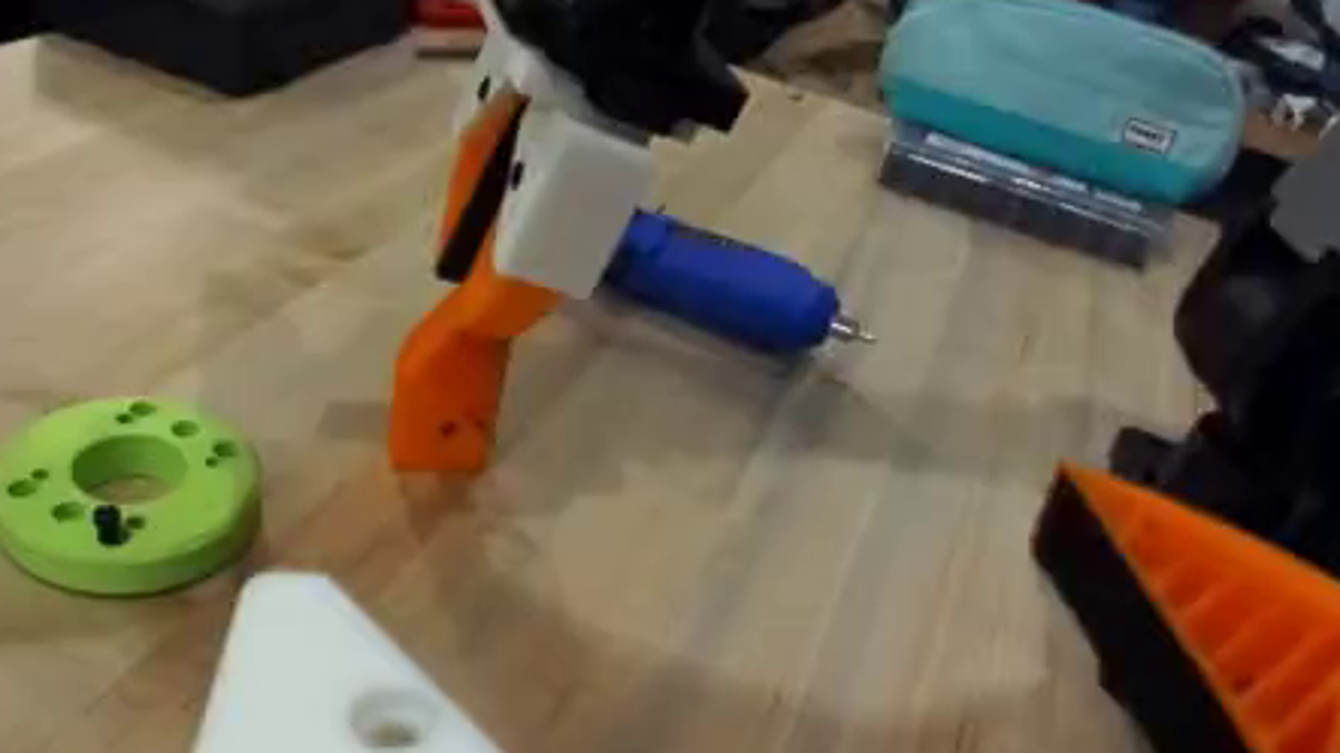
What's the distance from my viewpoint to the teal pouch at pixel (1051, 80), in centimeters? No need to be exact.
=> 74 centimeters
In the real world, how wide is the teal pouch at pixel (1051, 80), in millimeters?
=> 111 millimeters
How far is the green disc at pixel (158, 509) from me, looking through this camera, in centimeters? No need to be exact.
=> 37 centimeters
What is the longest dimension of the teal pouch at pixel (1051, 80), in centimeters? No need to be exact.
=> 23 centimeters
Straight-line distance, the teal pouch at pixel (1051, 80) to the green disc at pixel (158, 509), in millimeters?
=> 658 millimeters
